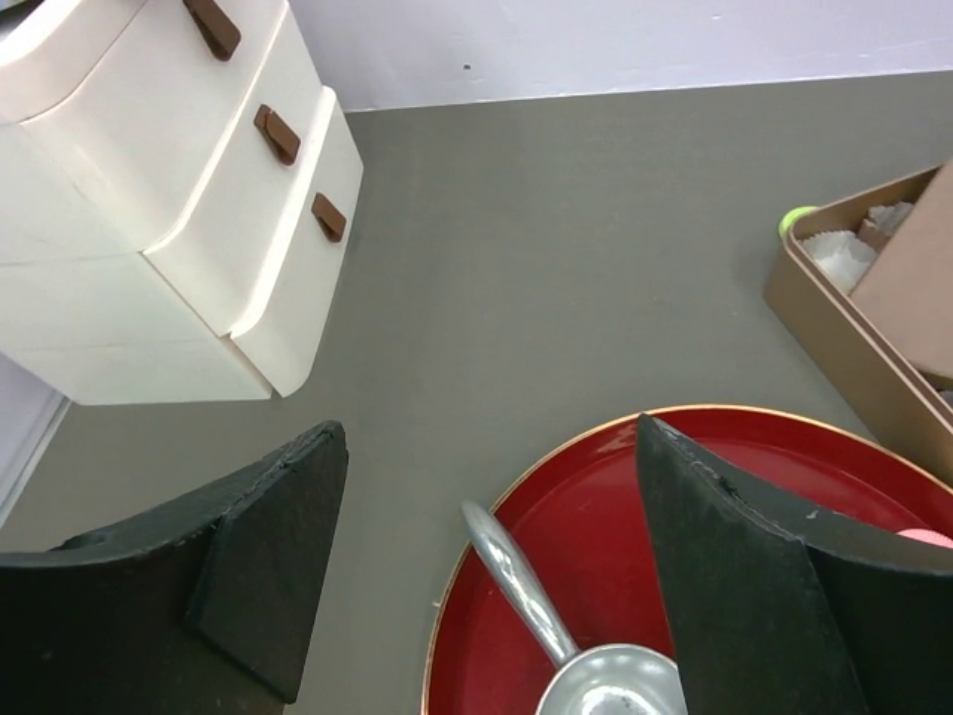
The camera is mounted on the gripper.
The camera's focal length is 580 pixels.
Which half of the photo could be discarded by mistake without losing the part of the tan box at pixel column 901, row 408, left or right?
Answer: left
The tan box at pixel column 901, row 408 would vanish from the frame earliest under a pan in which direction, right or left?
Answer: left
